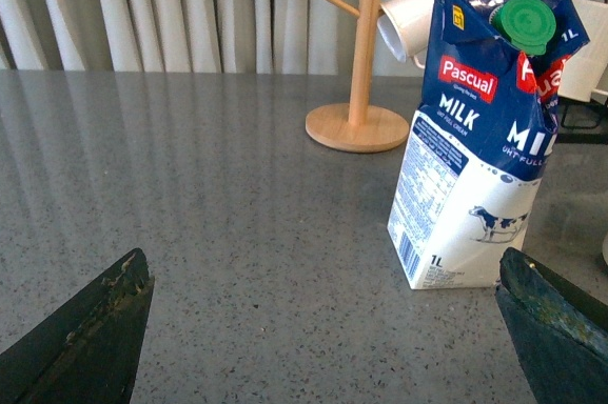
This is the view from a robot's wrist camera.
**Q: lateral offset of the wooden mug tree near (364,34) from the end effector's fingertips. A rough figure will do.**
right 9cm

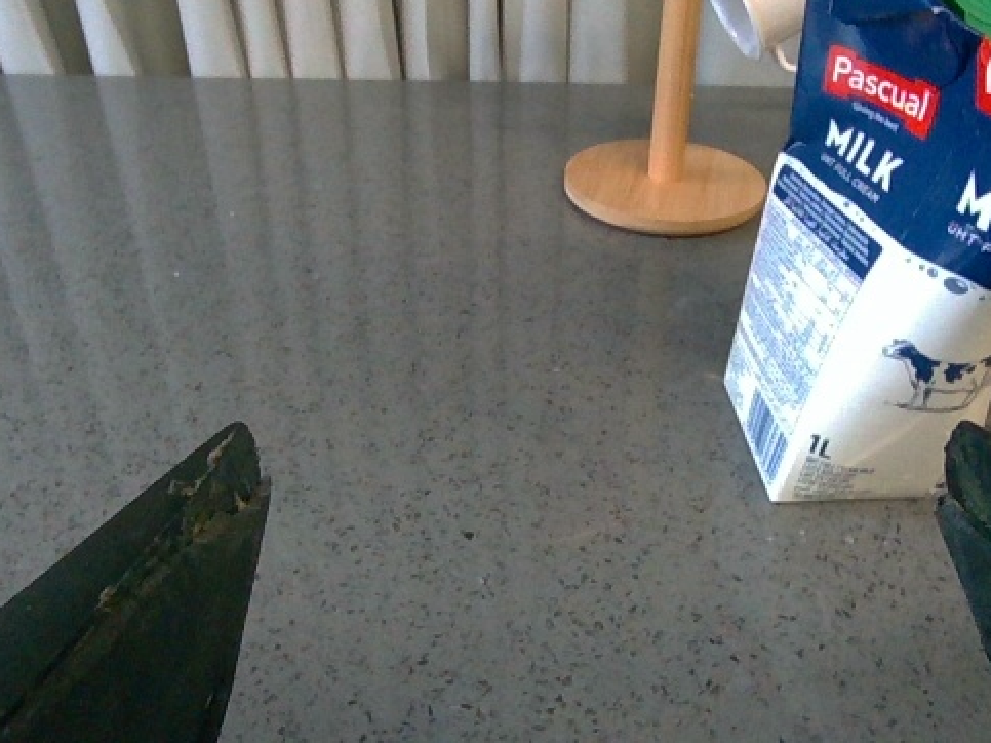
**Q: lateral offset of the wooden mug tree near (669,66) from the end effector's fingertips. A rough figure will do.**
right 8cm

